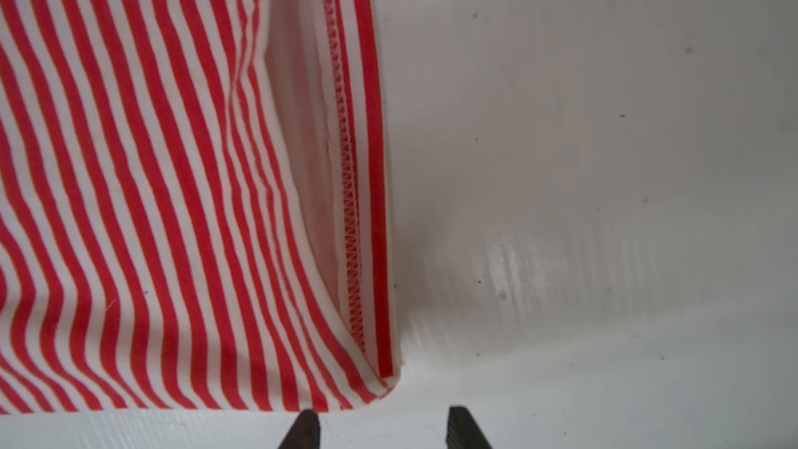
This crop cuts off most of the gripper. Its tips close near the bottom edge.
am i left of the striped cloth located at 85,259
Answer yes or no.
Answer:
no
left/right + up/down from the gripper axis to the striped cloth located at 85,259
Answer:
Shift 10.0 centimeters to the left and 2.2 centimeters up.
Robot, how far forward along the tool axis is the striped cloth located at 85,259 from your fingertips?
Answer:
About 4.4 centimeters, forward only.
